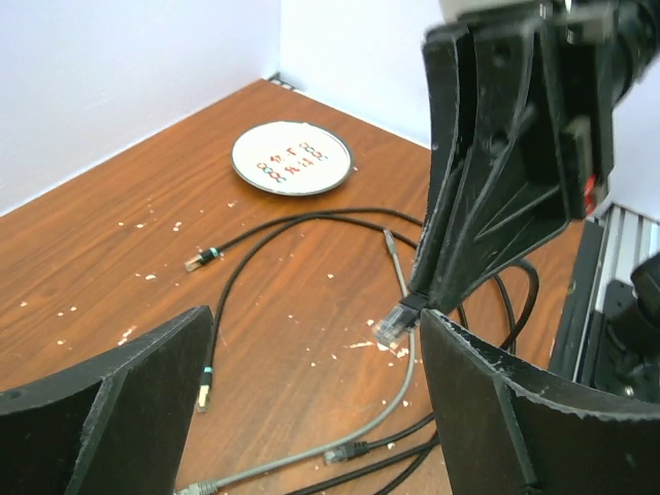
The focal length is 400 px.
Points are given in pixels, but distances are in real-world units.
Between point x=369, y=73 and point x=91, y=60, the distance is 490 mm.
From where the picture was taken, point x=155, y=147 is about 673 mm away.
The distance between the camera and point x=91, y=60 comes out to 551 mm.
Point x=369, y=73 has a depth from the camera of 808 mm.
